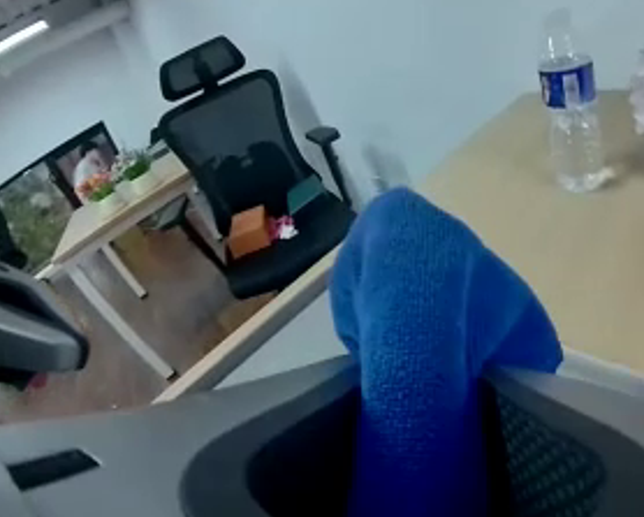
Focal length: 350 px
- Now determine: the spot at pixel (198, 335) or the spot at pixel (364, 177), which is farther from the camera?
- The spot at pixel (198, 335)
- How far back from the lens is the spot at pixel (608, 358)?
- Around 20.2 centimeters
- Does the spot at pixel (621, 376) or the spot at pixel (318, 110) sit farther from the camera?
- The spot at pixel (318, 110)
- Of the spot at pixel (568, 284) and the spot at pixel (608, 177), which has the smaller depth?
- The spot at pixel (568, 284)
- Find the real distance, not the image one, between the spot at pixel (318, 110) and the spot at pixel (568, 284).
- Around 142.1 centimeters
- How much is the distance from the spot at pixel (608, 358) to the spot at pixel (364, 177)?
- Around 138.6 centimeters
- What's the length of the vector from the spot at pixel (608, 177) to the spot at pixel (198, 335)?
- Around 195.4 centimeters
